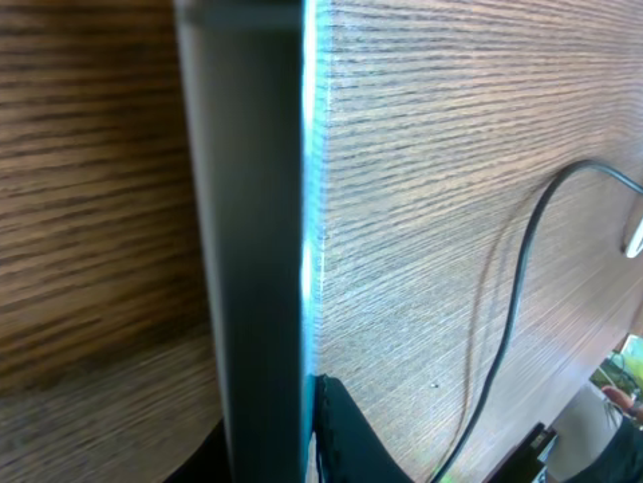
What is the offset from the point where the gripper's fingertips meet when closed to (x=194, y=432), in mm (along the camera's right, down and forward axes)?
(-28, 16, 18)

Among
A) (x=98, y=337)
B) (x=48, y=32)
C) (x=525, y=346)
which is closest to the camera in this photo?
(x=48, y=32)

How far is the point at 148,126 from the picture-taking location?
7.4 centimetres

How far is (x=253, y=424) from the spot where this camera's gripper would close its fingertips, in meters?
0.038

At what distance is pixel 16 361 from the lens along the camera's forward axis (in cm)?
7.4

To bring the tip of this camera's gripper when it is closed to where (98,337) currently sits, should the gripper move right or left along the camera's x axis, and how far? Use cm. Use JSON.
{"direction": "left", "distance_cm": 3.8}

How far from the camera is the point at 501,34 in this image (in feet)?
0.456

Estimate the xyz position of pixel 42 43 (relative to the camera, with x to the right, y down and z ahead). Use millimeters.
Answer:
(-40, -28, 59)

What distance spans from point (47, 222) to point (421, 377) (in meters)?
0.176

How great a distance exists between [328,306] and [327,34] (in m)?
0.075

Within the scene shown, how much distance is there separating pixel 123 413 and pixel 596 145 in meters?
0.265

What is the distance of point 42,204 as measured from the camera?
0.068 metres

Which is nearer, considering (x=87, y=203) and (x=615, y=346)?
(x=87, y=203)

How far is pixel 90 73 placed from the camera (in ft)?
0.213

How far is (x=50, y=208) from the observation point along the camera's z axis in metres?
0.068

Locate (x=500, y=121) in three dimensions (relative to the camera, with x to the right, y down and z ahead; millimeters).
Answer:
(65, -44, 161)

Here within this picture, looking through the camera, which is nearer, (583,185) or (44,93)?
(44,93)

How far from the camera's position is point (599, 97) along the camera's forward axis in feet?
0.723

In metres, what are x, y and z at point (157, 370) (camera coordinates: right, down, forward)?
(-0.037, 0.029, 0.096)

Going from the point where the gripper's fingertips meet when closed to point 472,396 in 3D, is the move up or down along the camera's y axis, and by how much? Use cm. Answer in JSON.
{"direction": "down", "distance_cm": 6.3}

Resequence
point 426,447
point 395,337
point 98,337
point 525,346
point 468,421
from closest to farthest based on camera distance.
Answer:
point 98,337
point 395,337
point 426,447
point 468,421
point 525,346

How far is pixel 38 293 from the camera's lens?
0.072 m

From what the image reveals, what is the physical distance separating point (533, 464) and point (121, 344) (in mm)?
515

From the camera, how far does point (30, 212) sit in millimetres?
67

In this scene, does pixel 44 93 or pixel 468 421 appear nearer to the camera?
pixel 44 93

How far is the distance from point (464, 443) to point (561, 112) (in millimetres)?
221
